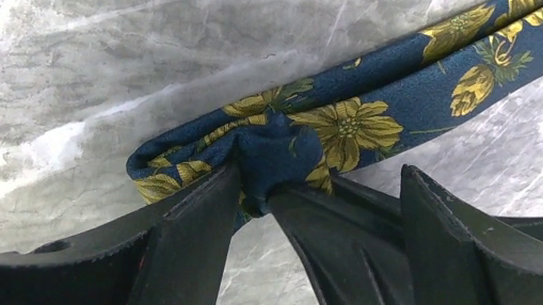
Forward gap along the gripper's pointing direction between gripper tips and the fabric at (340, 119) (centimetres)?
Answer: 2.1
